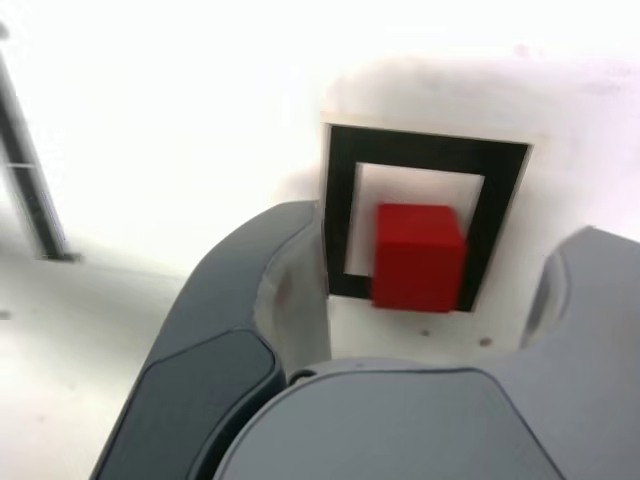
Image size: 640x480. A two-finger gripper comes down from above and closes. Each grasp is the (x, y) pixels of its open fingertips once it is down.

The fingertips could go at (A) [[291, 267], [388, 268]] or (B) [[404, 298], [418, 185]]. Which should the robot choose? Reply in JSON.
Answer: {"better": "B", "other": "finger_hits_object"}

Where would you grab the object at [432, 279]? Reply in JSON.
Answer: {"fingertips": [[353, 244], [471, 250]]}

